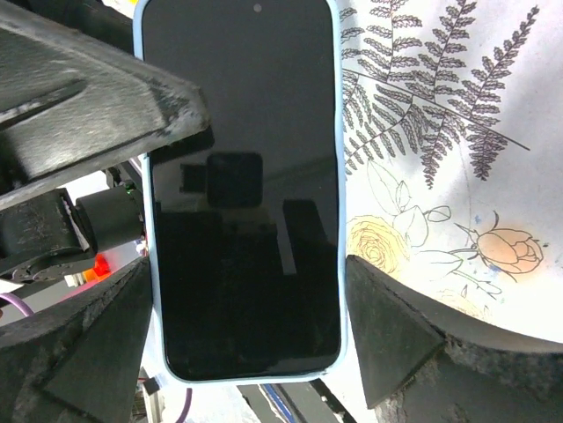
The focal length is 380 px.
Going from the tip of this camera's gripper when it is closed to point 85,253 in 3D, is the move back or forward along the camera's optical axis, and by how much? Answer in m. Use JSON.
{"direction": "forward", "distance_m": 0.201}

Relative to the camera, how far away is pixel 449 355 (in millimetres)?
71

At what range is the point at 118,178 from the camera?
1.489ft

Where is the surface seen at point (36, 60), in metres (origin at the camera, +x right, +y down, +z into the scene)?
(-0.070, -0.043, 0.104)

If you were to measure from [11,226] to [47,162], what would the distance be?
0.847 ft

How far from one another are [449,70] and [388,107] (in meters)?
0.026

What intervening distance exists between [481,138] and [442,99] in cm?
1.8

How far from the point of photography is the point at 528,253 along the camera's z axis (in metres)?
0.126

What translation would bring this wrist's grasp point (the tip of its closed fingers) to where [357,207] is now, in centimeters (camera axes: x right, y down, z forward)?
(4.7, -2.2, 2.8)

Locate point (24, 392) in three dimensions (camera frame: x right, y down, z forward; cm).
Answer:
(-4.3, 3.0, 5.9)

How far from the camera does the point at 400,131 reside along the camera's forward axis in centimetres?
14.7

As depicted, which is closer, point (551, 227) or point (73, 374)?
point (73, 374)

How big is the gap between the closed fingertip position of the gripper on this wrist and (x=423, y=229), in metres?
0.069

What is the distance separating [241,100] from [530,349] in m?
0.111

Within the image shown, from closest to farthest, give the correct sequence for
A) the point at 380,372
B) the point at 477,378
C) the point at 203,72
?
1. the point at 477,378
2. the point at 380,372
3. the point at 203,72

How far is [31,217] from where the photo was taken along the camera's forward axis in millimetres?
319

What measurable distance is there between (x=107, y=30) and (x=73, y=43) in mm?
56

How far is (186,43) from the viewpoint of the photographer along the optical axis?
0.427 feet

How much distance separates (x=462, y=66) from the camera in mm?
123

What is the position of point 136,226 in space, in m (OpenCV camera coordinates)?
(-0.154, 0.016, 0.393)

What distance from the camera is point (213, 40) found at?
131mm

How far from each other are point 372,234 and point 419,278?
1.05 inches

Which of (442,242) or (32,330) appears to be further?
(442,242)

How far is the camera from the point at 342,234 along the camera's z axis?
0.475 ft

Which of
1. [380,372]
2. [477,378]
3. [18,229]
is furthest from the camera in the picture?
[18,229]

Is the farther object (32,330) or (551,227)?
(551,227)

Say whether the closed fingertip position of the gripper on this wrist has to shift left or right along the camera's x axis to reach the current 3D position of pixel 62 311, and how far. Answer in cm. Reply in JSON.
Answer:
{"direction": "left", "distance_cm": 4.1}
